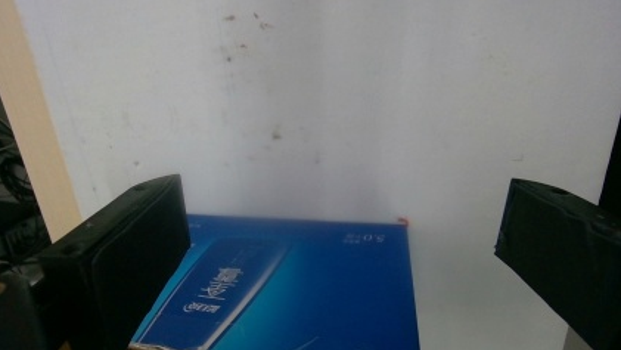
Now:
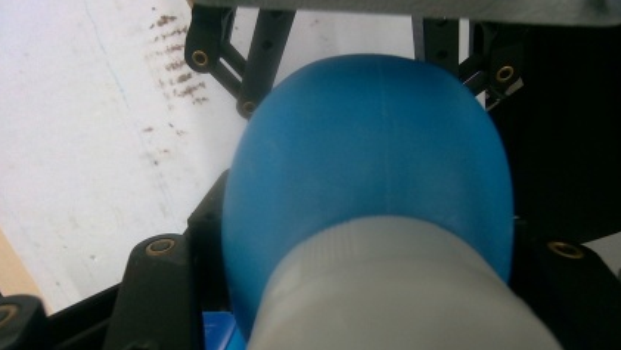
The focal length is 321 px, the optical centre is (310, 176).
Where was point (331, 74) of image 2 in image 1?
moved
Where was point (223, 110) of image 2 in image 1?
[318, 3]
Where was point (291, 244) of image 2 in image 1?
out of view
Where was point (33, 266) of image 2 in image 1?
[73, 164]
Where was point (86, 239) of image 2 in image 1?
[133, 141]
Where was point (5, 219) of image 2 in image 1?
[57, 106]
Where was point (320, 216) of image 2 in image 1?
out of view
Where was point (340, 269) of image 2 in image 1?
out of view
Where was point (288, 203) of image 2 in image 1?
out of view
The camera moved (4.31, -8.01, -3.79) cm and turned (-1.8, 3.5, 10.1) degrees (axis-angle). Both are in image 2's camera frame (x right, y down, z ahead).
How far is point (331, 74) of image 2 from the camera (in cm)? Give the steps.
Same point in image 1: it moved, so can't triangulate
Estimated depth ≈ 8.4 cm
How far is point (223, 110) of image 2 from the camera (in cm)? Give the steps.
Same point in image 1: (318, 3)
Lens distortion: small
Without the rotation = (318, 3) rotated by (1.8, -3.5, -10.1) degrees = (266, -8)
Disparity in y = -8 - 110 = -118 px
Pixels from centre = -8 - 176 = -184 px
Depth = (focal length × move down - pixels from centre × move ahead) / disparity = (321 × (-8.01) - (-184) × (-3.79)) / (-118) = (-2571.21 - 697.36) / (-118) = -3268.57 / (-118) = 27.7 cm
